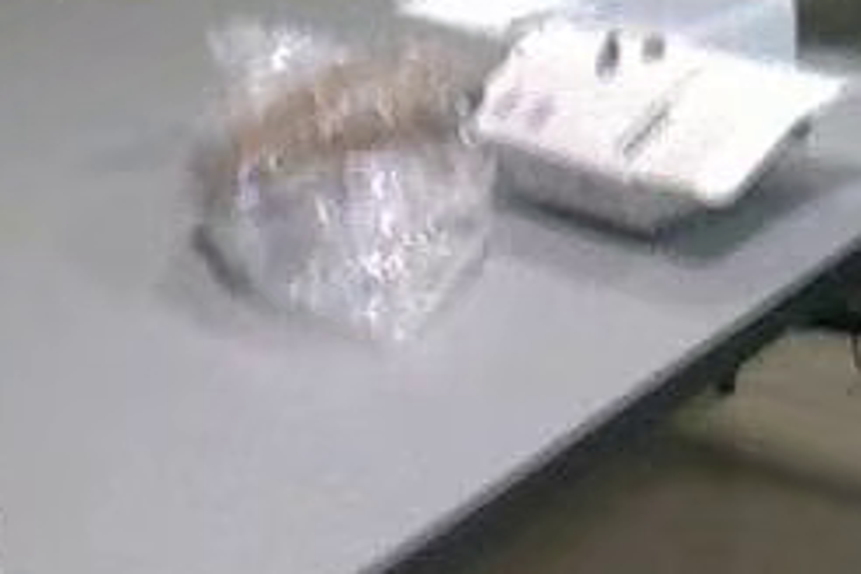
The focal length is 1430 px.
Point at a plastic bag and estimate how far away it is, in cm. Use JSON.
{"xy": [341, 169], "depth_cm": 47.2}
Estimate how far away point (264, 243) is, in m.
0.459
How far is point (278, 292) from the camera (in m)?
0.447
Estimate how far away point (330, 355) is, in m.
0.419
